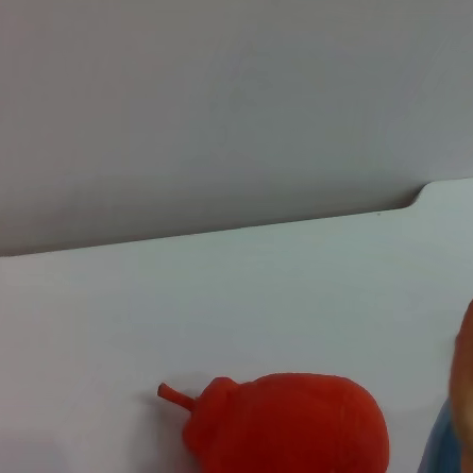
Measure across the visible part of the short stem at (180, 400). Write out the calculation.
Actual span ≈ 1.8 cm
Endpoints: (158, 388), (193, 407)
Apparent span = √((193 − 158)² + (407 − 388)²) = 40 px
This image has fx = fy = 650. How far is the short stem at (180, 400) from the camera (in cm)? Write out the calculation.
Depth = focal length × actual span ÷ apparent span = 650 × 1.8 ÷ 40 = 29.2 cm
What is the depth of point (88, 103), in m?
0.305
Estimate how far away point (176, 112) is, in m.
0.334
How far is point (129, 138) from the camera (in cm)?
33.5
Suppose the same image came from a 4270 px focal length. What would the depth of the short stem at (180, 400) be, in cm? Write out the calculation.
Depth = focal length × actual span ÷ apparent span = 4270 × 1.8 ÷ 40 = 192.2 cm
